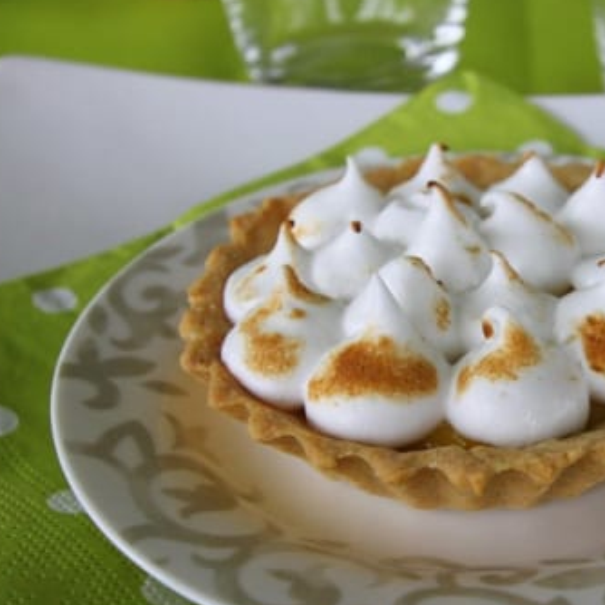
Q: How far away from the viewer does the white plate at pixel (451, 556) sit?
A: 0.35 metres
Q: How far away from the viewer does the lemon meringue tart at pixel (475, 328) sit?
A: 0.37 metres
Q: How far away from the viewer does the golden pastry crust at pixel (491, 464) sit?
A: 0.35 metres
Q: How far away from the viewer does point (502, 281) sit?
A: 0.37 metres
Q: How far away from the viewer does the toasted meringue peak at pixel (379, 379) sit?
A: 0.35 metres
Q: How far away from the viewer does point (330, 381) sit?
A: 0.36 metres
